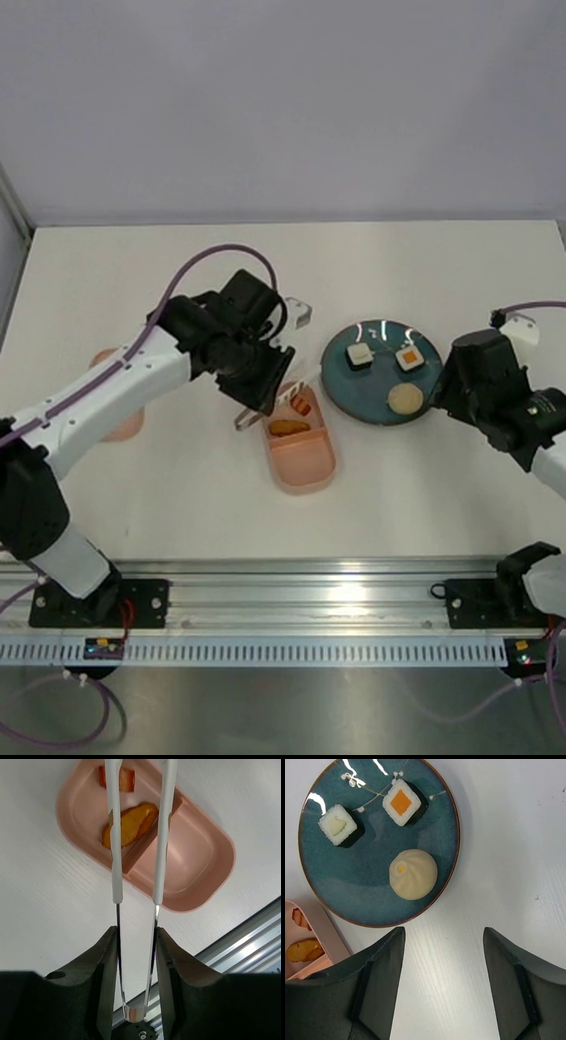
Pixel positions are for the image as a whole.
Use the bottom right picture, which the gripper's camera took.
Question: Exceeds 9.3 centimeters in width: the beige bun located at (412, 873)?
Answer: nope

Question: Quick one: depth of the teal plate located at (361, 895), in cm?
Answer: 30.2

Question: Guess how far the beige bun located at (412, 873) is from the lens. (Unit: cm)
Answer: 24.7

